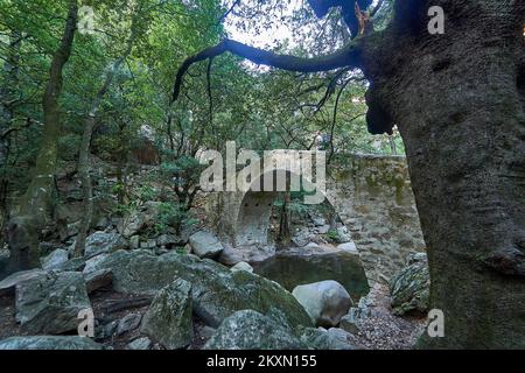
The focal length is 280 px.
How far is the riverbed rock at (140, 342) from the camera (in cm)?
153.9
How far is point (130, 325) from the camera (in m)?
1.773
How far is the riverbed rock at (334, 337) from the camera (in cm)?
168.3
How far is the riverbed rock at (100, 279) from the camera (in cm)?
229.5
